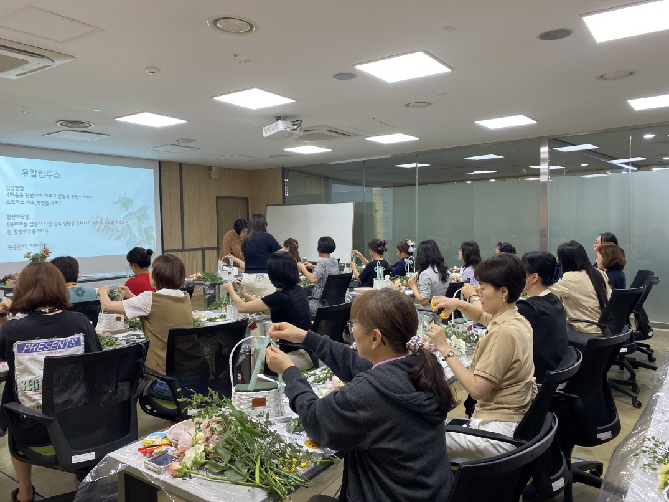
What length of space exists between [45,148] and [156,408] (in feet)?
22.5

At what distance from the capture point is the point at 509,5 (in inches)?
116

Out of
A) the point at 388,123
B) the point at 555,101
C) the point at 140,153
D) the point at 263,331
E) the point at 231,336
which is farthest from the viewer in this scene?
the point at 140,153

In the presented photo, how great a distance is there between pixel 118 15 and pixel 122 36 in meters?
0.34

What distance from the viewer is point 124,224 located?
8961 mm

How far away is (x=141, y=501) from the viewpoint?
5.46 feet

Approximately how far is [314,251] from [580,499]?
8.02 m

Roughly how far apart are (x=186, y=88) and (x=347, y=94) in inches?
62.2

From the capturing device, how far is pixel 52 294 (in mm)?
2324

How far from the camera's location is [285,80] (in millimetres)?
4359

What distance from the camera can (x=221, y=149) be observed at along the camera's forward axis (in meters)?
8.19

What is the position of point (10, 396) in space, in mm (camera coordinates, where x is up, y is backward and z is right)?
(-678, -2232, -1512)

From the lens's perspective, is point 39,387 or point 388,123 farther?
point 388,123

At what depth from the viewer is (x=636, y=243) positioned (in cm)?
693

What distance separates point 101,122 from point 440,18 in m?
4.64

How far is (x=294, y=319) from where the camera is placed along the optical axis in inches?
121

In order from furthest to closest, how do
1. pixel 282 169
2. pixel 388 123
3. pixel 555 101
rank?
1. pixel 282 169
2. pixel 388 123
3. pixel 555 101

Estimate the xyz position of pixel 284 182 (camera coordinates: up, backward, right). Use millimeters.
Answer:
(1535, -10781, -1135)

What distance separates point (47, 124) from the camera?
20.2 feet

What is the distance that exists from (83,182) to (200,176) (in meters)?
2.40

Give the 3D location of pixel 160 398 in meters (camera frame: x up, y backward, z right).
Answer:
(-0.84, -2.72, -0.99)

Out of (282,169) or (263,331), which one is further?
(282,169)

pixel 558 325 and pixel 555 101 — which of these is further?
pixel 555 101
